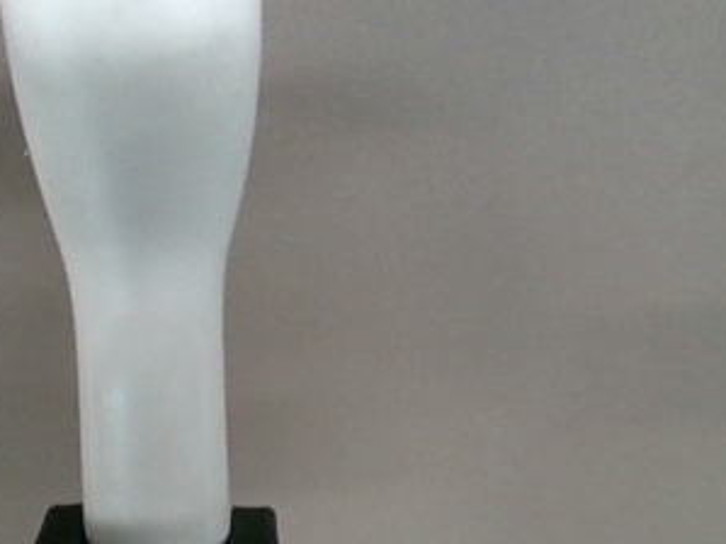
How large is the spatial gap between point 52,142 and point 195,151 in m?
0.021

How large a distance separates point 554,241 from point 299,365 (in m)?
0.069

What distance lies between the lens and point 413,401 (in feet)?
0.809

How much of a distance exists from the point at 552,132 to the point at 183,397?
0.402 ft

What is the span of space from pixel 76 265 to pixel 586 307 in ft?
0.472

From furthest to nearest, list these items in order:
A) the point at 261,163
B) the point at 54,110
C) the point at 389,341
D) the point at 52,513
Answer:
the point at 389,341, the point at 261,163, the point at 52,513, the point at 54,110

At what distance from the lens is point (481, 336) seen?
0.797ft

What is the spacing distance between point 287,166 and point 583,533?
5.12 inches

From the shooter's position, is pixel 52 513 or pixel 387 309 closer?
pixel 52 513

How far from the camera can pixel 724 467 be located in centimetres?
26.6

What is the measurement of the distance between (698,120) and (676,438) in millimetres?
84

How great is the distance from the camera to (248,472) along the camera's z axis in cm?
24.7

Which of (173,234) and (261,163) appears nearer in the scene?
(173,234)

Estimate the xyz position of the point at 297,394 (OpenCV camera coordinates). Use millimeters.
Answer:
(-17, 31, 241)

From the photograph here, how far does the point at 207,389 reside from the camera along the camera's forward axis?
145 millimetres

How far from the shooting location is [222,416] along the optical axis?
149mm

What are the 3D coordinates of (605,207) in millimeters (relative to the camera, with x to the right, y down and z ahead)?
(57, -16, 236)

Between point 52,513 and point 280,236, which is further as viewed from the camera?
point 280,236

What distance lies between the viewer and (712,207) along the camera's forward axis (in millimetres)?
239

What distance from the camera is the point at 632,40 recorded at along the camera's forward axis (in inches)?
8.75

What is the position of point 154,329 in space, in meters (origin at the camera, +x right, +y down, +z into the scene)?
(-0.031, 0.009, 0.139)

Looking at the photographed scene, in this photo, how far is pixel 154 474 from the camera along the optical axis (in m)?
0.141

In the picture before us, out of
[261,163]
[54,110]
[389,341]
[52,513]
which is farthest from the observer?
[389,341]
